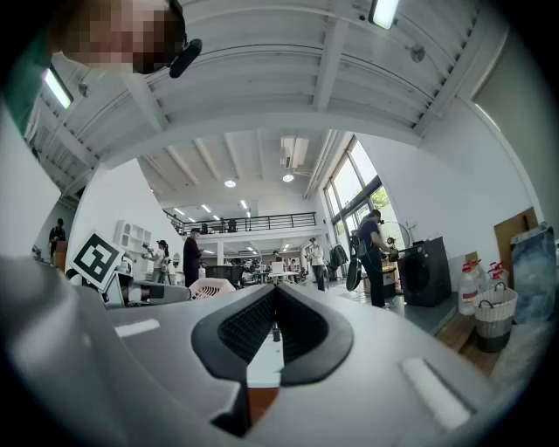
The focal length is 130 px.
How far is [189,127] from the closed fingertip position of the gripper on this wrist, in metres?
1.762

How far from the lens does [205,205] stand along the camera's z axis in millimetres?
6962

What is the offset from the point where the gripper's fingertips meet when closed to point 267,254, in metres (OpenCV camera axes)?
(-0.481, 1.965, 6.966)

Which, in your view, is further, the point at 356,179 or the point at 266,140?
the point at 266,140

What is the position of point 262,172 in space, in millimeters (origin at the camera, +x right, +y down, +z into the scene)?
(-753, -2424, 6813)

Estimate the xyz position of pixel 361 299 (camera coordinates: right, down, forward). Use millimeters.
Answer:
(1661, 1616, 2086)

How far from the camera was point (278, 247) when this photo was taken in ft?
23.724

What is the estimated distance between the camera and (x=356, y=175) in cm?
373.7

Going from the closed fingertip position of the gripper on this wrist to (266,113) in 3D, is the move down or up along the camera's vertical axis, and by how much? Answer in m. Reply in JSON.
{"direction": "up", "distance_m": 1.157}

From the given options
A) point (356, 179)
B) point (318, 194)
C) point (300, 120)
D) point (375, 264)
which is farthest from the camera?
point (318, 194)

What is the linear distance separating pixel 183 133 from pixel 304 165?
18.551ft

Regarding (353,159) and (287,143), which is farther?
(287,143)

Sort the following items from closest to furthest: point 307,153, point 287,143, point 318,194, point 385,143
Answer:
point 385,143 → point 287,143 → point 307,153 → point 318,194

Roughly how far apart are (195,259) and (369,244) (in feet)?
9.773

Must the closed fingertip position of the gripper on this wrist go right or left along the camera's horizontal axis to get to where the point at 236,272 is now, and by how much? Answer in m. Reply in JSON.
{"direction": "left", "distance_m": 0.900}

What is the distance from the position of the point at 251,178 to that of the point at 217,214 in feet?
9.278

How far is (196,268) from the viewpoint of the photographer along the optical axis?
2.233 metres

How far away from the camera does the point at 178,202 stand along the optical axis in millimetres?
6721

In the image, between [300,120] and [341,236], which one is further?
[341,236]

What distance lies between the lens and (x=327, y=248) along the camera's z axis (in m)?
5.647

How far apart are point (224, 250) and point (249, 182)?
13.522 ft

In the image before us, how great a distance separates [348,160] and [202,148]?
5.960m

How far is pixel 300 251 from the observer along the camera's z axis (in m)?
7.087

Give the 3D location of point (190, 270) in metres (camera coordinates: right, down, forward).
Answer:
(-1.620, 0.994, 2.146)

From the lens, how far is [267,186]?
734.1 centimetres

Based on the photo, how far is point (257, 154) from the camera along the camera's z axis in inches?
231.24

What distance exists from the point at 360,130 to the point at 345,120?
0.298m
